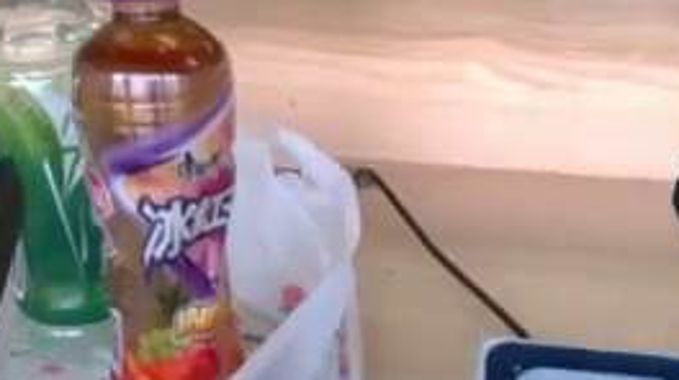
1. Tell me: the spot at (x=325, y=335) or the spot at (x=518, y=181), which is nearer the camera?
spot at (x=325, y=335)
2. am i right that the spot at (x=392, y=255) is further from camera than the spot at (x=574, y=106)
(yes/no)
no
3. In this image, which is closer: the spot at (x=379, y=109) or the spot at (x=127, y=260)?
spot at (x=127, y=260)
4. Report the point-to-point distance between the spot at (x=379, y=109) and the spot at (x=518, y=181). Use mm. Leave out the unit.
117
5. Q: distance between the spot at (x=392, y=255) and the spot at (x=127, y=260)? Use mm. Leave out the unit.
233
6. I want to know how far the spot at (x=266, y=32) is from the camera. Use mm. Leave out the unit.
649
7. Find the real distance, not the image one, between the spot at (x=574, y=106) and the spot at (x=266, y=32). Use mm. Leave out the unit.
235
